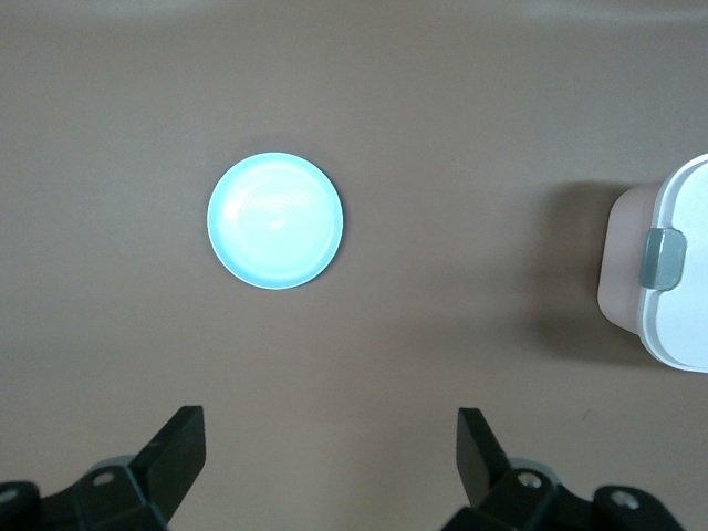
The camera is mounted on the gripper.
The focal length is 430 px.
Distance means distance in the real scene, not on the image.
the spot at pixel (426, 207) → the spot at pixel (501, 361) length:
9.8 in
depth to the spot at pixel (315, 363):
24.5 in
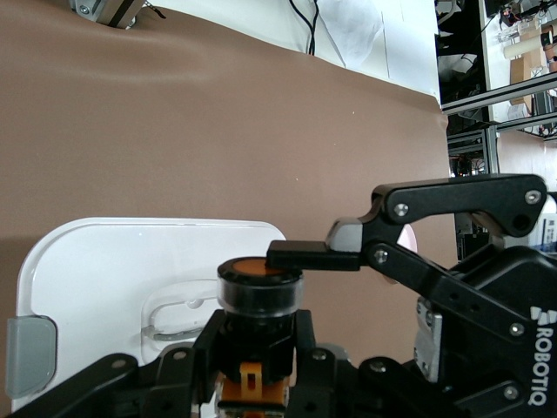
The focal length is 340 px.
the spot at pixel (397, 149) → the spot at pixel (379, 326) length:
20.5 in
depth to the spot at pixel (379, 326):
35.7 in
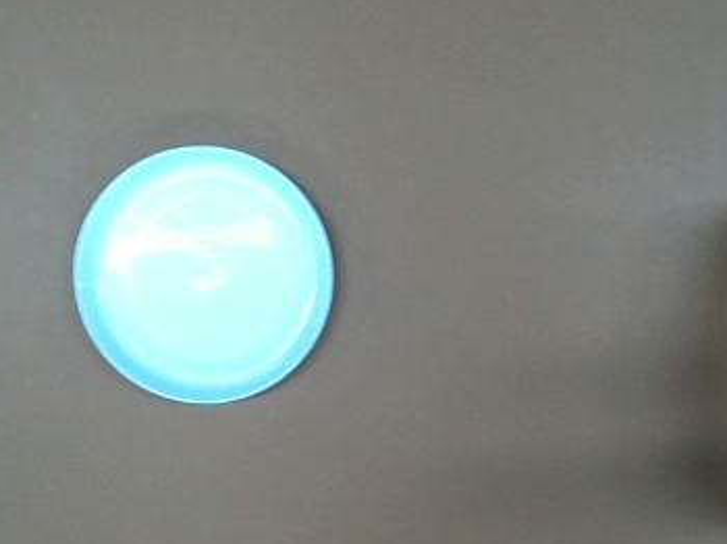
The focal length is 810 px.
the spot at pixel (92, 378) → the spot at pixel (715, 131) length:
19.8 in
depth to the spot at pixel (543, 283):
23.9 in
